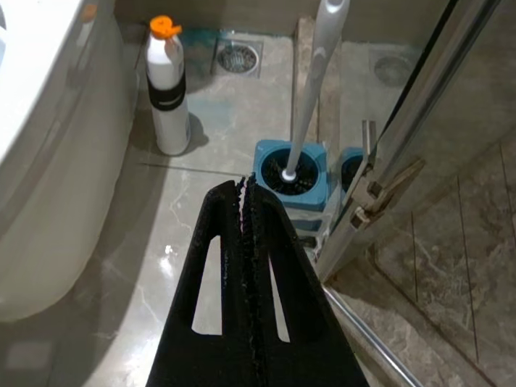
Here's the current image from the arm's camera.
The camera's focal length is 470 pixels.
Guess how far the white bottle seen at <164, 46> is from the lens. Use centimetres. 65.2 cm
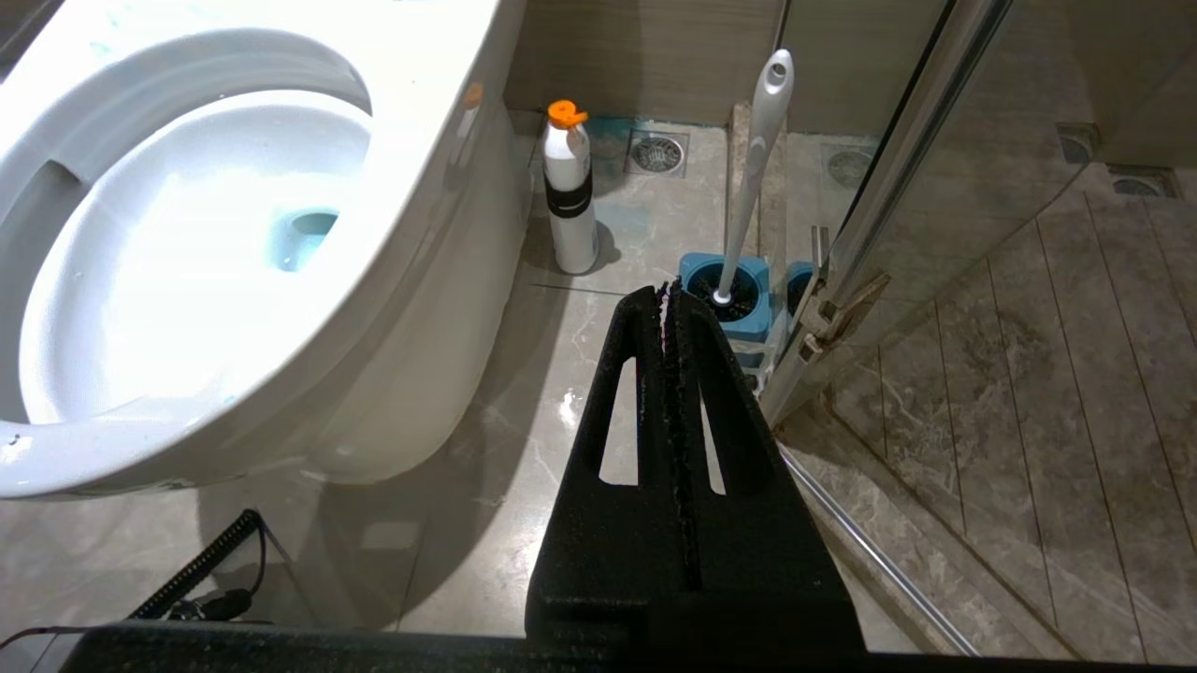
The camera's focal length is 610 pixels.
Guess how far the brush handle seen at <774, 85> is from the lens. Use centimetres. 43.4 cm
